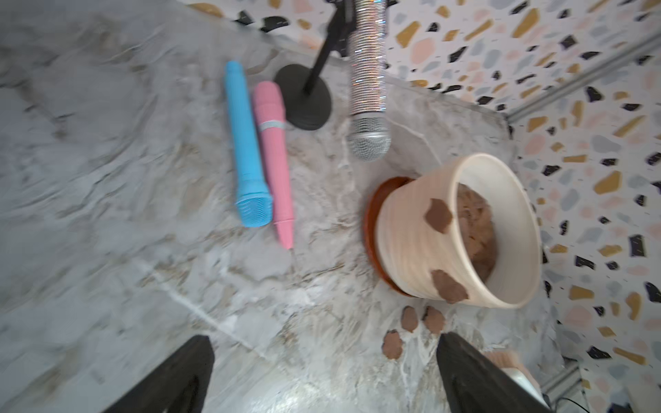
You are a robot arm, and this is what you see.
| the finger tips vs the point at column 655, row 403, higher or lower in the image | Higher |
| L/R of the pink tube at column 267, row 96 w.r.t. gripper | Left |
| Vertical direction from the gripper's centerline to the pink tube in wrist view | Up |
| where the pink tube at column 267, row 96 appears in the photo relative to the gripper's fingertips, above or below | Above |
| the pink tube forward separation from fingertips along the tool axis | 0.314m |
